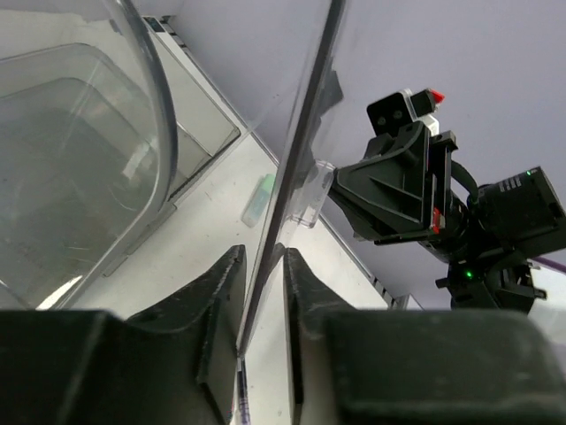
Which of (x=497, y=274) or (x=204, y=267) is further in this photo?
(x=497, y=274)

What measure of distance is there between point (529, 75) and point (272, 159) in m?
0.414

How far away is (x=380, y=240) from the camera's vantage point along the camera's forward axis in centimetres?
28.9

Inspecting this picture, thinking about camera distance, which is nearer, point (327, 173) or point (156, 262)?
point (327, 173)

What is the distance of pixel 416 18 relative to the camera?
1.677ft

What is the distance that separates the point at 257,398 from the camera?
0.401 m

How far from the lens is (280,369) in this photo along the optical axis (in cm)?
44.1

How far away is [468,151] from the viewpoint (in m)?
0.564

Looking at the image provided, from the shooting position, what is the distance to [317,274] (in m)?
0.108

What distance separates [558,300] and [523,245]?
71 mm

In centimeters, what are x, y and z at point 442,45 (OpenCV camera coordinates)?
(24.9, -25.4, 51.3)

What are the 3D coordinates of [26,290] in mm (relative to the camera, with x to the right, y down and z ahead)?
(-156, 47, 215)

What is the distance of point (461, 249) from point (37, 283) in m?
0.341

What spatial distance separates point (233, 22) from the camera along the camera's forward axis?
0.636 meters

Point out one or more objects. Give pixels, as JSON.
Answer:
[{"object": "clear wall", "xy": [301, 150]}]

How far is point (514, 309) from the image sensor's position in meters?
0.318

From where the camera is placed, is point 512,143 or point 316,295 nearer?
point 316,295

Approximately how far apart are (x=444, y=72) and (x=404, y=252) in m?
0.340
